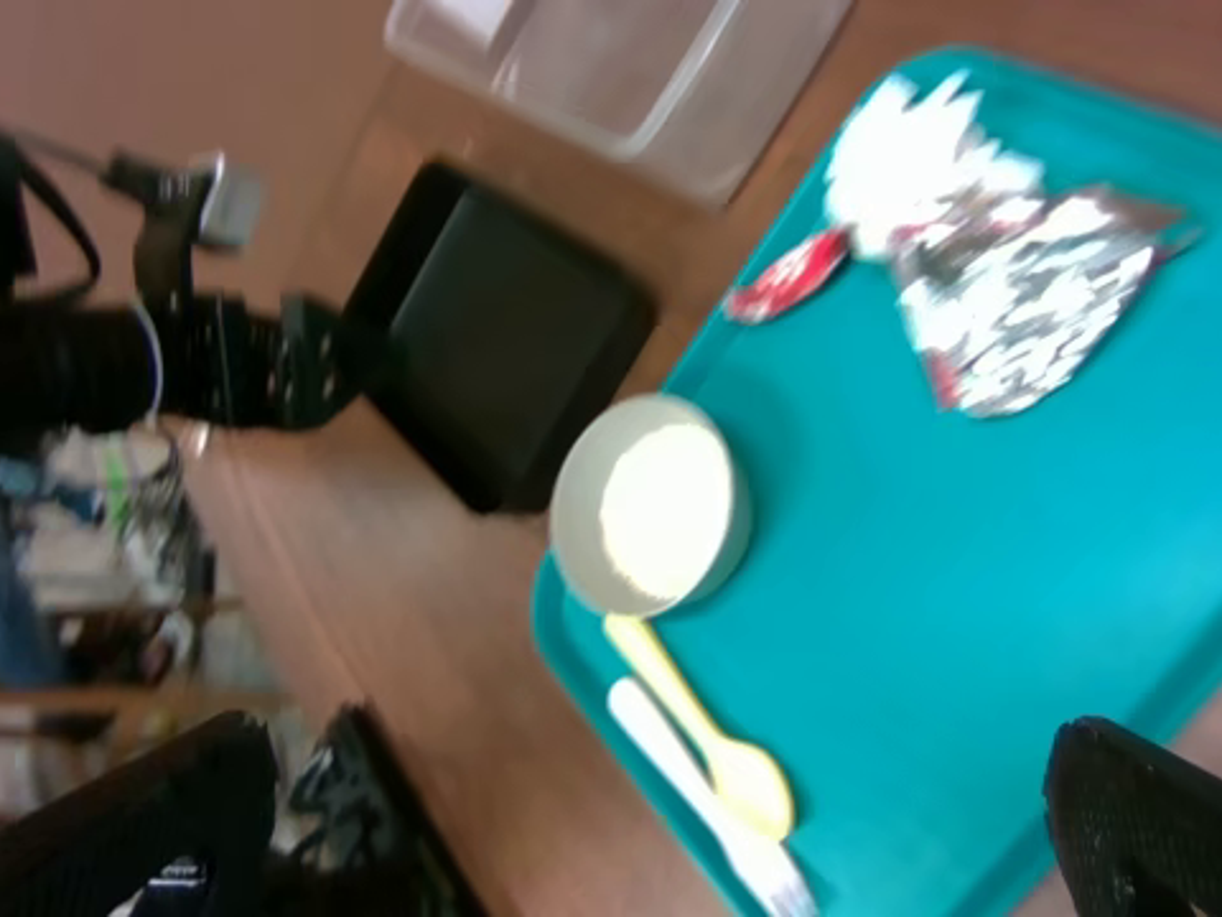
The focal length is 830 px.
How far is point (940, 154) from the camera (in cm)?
39.1
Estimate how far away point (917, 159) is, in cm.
39.6
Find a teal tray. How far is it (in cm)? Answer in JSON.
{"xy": [1027, 571], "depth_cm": 37.0}
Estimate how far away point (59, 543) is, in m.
2.607
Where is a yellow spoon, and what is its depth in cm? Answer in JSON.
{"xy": [749, 780], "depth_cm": 41.5}
